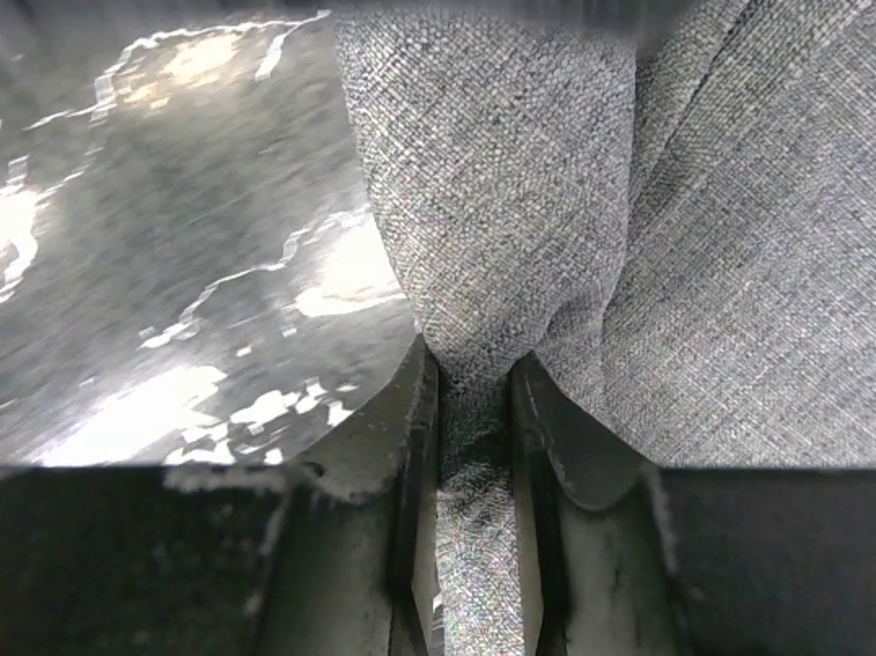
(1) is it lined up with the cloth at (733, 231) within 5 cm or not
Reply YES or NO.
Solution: NO
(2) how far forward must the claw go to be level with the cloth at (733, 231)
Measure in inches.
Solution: Close to 0.6 in.
